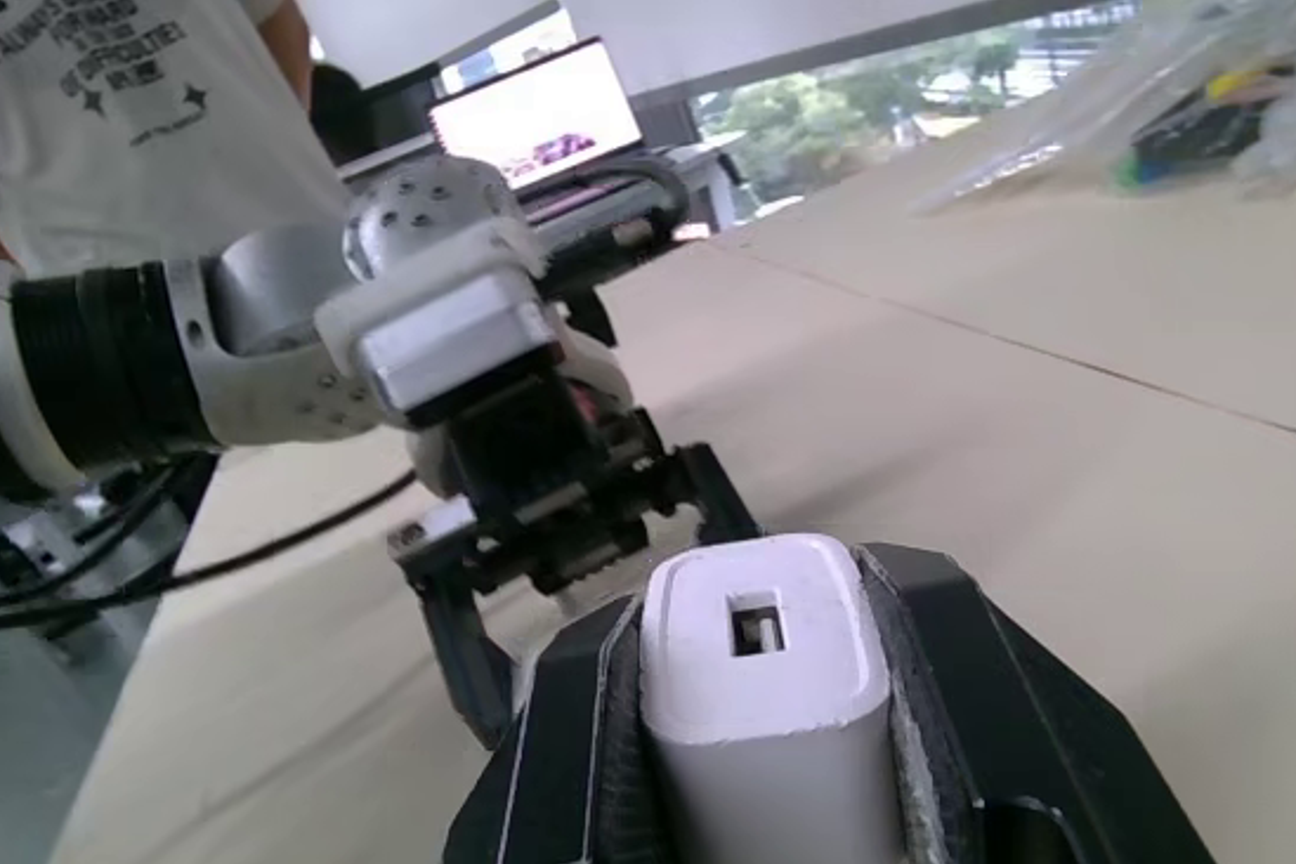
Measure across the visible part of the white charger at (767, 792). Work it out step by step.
True size ~ 1.9 cm
Endpoints: (675, 811), (893, 768)
Apparent size = sqrt((893 - 675)**2 + (811 - 768)**2) = 222 px
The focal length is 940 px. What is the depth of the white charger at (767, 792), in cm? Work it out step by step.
Distance = focal length * true size / apparent size = 940 * 1.9 / 222 = 8.0 cm
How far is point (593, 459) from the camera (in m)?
0.23
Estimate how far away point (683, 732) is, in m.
0.08
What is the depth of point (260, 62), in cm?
106.7
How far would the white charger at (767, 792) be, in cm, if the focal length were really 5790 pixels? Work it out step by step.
Distance = focal length * true size / apparent size = 5790 * 1.9 / 222 = 49.6 cm
